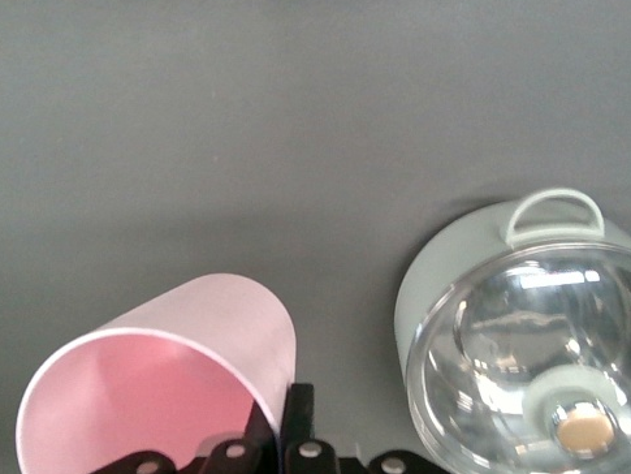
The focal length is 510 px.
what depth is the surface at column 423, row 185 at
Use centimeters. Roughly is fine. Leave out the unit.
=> 50
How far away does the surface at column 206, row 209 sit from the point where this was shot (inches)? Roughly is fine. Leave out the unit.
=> 21
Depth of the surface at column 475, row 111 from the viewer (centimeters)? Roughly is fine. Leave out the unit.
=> 47
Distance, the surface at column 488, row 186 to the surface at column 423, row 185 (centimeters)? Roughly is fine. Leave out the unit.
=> 6
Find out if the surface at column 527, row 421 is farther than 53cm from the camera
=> no
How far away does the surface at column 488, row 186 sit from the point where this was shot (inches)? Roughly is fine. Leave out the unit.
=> 19
